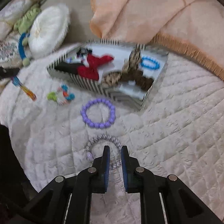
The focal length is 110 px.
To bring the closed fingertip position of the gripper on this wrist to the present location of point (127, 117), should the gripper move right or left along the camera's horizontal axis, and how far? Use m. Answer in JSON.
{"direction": "right", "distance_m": 0.026}

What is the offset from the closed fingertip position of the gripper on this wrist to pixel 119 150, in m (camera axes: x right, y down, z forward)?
(0.008, 0.011, 0.033)

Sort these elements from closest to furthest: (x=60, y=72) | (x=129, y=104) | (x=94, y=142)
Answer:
1. (x=94, y=142)
2. (x=129, y=104)
3. (x=60, y=72)

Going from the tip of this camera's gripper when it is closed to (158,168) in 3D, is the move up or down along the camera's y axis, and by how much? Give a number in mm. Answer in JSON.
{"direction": "down", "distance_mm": 36}

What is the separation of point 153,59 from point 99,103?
0.775ft

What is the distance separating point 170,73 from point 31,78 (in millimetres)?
530

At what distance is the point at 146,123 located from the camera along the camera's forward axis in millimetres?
181

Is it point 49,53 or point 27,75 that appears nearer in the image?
point 27,75

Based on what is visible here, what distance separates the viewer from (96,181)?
2.56 inches

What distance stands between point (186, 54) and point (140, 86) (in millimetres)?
296

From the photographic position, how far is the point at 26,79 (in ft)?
1.182

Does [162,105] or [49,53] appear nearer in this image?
[162,105]

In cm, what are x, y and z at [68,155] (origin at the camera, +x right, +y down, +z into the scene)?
(-7.4, 7.2, 15.9)

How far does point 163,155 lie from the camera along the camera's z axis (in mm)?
144

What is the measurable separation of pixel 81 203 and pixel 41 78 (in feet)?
1.406

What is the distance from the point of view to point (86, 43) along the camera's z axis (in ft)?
1.253

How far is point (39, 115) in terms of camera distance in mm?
221

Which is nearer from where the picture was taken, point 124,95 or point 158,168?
point 158,168

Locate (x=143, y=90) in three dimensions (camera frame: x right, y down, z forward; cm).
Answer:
(6.6, -4.6, 21.9)

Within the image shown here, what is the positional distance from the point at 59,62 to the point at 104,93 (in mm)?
253

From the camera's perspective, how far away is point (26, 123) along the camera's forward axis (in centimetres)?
21.3

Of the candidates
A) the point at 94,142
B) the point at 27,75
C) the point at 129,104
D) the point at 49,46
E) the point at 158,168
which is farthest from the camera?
the point at 49,46

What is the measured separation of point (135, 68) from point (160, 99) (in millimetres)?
107

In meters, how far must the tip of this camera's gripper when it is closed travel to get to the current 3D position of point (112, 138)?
0.045

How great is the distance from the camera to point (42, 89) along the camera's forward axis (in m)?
0.285

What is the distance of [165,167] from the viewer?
0.435ft

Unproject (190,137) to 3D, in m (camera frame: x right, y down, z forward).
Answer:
(0.144, 0.043, 0.153)
